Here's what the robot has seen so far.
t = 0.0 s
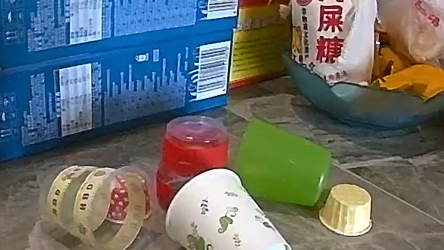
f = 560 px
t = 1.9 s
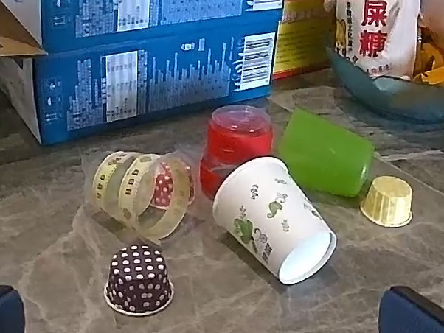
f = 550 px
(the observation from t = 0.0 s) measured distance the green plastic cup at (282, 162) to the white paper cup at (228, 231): 0.117 m
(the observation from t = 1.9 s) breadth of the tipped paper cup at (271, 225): 0.057 m
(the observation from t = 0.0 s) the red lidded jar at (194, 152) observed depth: 0.453 m
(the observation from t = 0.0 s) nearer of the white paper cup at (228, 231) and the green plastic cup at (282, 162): the white paper cup
